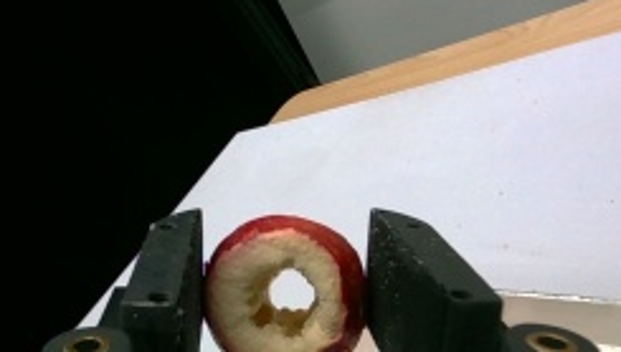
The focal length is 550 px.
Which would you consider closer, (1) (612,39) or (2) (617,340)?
(2) (617,340)

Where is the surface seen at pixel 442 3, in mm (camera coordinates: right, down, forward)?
(352, -466, 1598)

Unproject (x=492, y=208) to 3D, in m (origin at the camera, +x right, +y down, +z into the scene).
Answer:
(0.094, 0.018, 0.302)

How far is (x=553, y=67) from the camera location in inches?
14.77

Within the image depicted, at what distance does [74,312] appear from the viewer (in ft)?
3.572

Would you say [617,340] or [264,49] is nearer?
[617,340]

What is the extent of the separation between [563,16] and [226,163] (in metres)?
0.333

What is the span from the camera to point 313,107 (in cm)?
62.2

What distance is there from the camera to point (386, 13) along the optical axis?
1.687 metres

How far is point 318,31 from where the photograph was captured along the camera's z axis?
1.836m

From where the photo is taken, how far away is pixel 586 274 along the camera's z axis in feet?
0.785

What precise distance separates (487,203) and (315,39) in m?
1.617

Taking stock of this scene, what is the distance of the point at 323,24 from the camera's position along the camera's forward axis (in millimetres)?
1809

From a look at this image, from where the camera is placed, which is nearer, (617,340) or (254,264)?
(254,264)

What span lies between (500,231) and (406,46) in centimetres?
150.8

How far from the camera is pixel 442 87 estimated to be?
1.443 ft

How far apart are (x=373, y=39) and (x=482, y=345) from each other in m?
1.753
